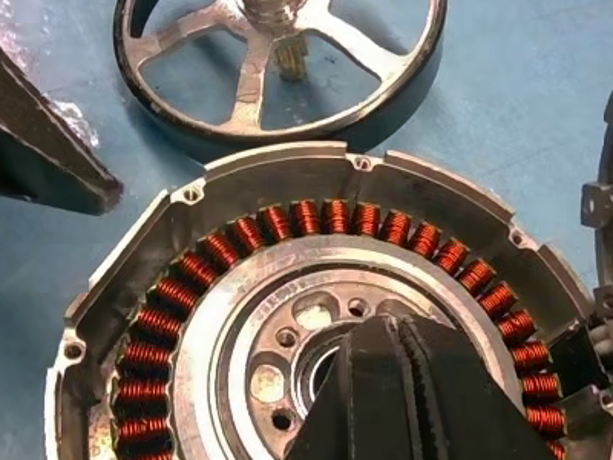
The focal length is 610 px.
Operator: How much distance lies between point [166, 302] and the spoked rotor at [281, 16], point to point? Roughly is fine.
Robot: 89 mm
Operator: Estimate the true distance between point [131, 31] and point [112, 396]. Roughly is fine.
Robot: 103 mm
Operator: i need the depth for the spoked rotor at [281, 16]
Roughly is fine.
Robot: 162 mm
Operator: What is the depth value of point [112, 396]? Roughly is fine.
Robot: 99 mm
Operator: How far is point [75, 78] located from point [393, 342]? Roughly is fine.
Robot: 131 mm
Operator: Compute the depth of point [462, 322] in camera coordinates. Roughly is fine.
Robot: 112 mm
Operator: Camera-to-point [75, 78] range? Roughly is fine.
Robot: 174 mm
